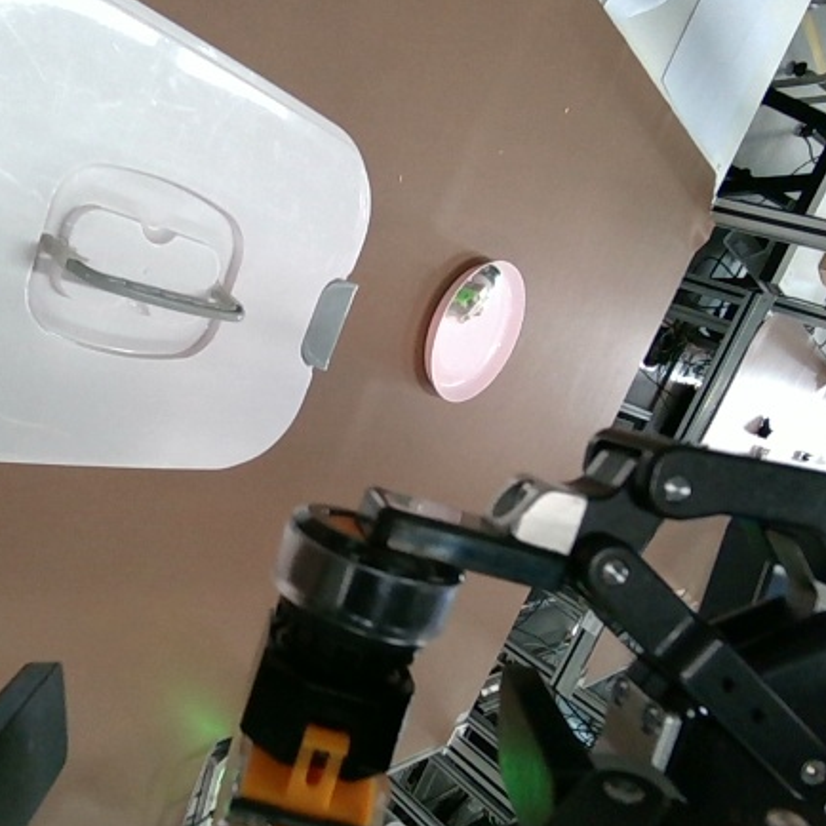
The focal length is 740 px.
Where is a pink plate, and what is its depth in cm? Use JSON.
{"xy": [480, 313], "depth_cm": 90.3}
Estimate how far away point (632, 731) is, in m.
0.217
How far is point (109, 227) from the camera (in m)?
0.375
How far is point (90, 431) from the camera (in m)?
0.418
